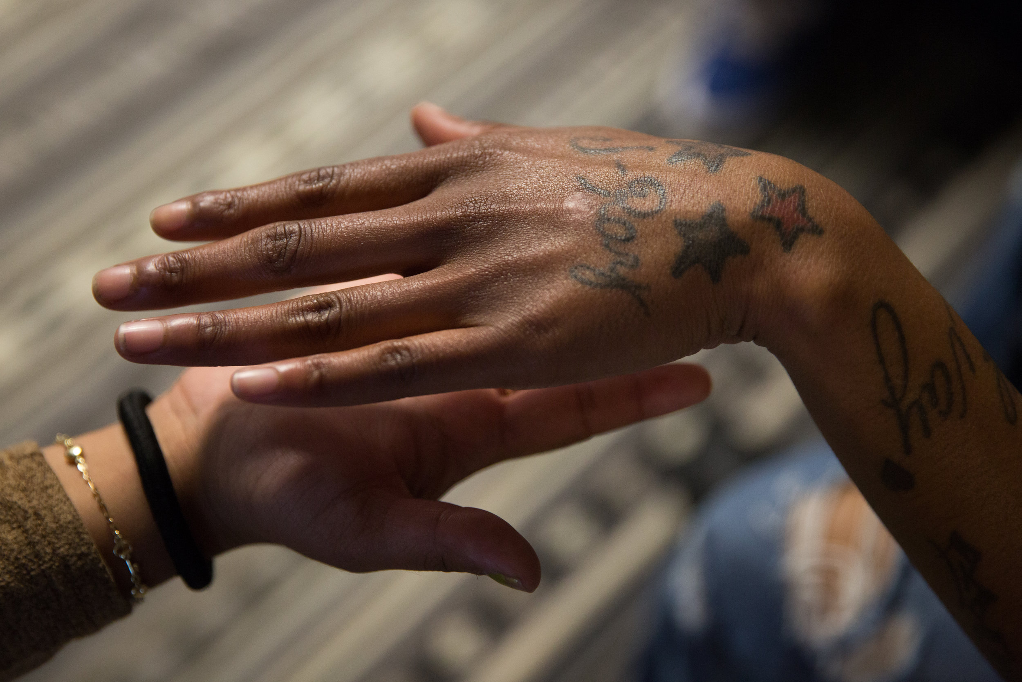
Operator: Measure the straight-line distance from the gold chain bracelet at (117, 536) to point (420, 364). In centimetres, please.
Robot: About 10.6 centimeters
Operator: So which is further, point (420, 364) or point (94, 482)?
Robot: Point (94, 482)
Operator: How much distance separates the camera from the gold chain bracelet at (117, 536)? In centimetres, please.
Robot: About 28.3 centimeters
